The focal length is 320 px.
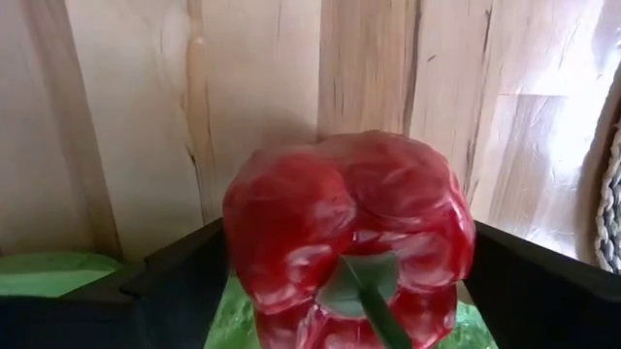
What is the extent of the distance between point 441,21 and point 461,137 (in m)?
0.06

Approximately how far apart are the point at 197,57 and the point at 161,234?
3.11 inches

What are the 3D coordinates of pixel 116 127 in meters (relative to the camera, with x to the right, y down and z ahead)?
(-0.079, -0.018, 0.122)

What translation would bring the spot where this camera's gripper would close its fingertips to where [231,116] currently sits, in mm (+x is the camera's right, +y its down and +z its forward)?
(-46, -42, 20)

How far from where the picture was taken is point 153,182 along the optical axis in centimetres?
13.3

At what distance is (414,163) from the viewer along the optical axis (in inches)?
3.01

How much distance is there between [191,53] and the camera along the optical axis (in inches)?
4.65

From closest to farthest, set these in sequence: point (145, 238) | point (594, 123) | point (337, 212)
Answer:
point (337, 212)
point (145, 238)
point (594, 123)

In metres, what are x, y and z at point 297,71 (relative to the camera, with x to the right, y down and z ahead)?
(-0.008, -0.042, 0.128)

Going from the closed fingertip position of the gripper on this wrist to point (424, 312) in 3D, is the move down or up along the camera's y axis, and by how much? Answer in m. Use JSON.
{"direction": "down", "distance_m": 0.019}

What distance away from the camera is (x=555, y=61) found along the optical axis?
0.15m

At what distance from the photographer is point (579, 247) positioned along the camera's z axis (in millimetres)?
200

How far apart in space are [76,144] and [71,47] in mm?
36

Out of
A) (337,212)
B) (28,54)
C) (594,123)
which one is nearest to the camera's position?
(337,212)

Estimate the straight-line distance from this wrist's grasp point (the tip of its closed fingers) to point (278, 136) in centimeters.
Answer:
5.1

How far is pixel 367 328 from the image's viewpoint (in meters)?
0.08

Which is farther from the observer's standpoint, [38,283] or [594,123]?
[594,123]

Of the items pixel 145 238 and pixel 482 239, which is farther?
pixel 145 238

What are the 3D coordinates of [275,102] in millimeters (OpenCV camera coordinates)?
(-17, -30, 130)

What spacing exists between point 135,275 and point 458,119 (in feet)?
0.47

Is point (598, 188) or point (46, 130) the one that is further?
point (598, 188)

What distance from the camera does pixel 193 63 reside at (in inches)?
4.71

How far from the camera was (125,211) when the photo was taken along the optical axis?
0.442ft

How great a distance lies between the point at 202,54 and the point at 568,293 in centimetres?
13.0

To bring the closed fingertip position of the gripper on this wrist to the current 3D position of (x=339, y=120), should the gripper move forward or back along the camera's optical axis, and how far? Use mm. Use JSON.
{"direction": "forward", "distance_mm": 29}

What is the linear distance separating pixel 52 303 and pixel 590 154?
0.23m

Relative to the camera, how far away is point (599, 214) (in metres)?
0.19
